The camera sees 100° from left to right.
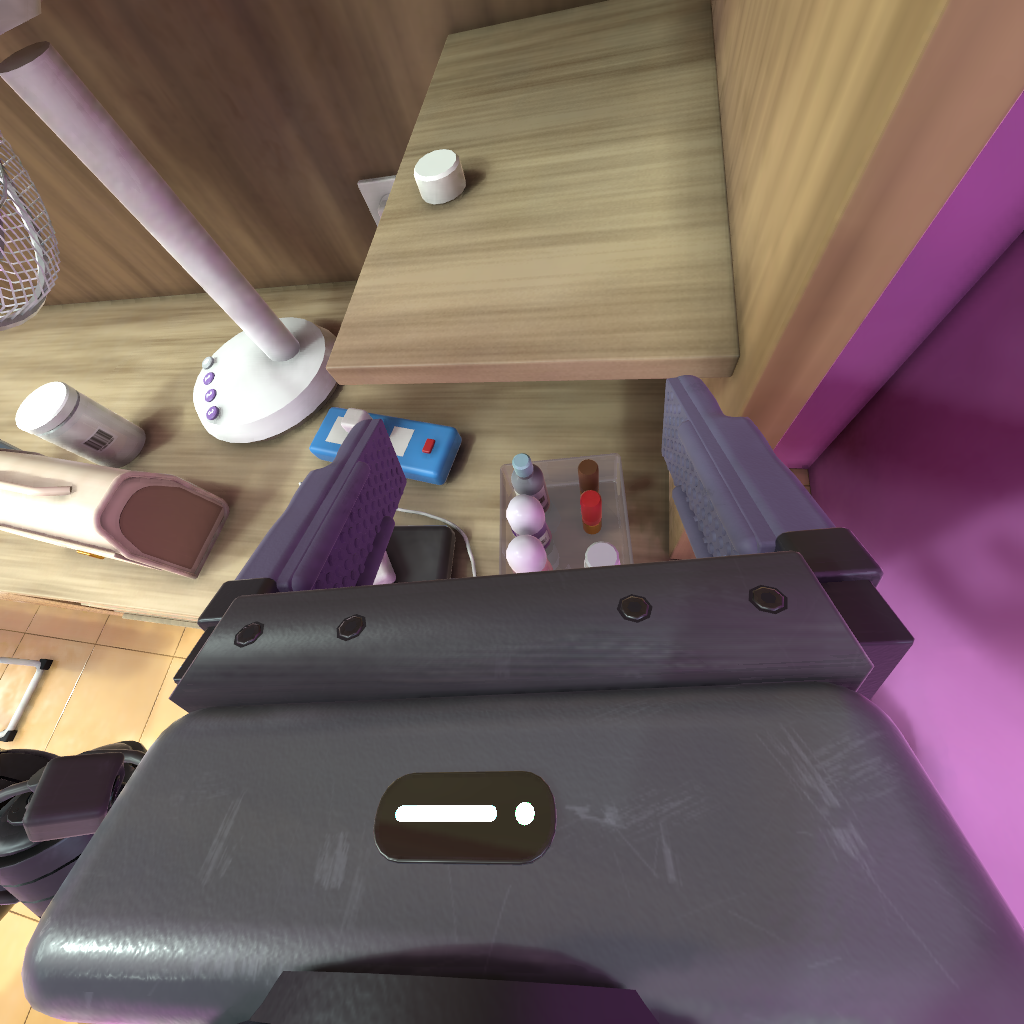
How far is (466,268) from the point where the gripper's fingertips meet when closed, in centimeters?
20.3

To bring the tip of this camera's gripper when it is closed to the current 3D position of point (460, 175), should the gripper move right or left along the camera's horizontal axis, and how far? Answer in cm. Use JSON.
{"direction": "left", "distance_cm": 4.2}

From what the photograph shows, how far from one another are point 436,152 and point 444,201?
0.116 feet

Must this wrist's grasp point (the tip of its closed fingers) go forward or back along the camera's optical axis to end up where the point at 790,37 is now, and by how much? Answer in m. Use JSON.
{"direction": "forward", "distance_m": 0.027}

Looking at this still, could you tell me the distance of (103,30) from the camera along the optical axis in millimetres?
476

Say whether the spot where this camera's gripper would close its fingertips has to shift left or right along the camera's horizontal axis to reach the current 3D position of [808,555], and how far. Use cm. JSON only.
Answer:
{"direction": "right", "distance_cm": 4.6}

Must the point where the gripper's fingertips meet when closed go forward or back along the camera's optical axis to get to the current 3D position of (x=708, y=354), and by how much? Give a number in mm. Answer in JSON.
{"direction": "forward", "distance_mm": 79}

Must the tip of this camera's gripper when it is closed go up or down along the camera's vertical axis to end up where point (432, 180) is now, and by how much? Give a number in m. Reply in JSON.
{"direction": "up", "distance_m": 0.214}

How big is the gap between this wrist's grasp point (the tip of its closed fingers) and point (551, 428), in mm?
410

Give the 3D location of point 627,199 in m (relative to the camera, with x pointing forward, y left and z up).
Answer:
(0.290, -0.078, 0.212)

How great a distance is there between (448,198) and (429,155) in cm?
3.4

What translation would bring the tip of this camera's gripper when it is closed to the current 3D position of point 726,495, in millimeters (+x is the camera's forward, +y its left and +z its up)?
(-60, -41, -24)

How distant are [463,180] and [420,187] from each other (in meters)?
0.033

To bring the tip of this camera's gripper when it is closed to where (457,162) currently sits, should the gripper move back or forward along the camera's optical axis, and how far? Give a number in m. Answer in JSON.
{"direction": "forward", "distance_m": 0.162}

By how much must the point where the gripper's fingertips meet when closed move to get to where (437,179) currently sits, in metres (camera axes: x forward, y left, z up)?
(0.160, 0.058, 0.214)

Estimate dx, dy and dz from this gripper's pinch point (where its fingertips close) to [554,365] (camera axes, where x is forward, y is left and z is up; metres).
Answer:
(0.100, -0.021, 0.059)

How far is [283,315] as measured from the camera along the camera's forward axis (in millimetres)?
746

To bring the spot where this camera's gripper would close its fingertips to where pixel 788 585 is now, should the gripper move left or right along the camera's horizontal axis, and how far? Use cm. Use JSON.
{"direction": "right", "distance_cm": 3.4}

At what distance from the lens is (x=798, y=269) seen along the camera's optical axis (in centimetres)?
15.8

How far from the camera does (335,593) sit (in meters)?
0.073
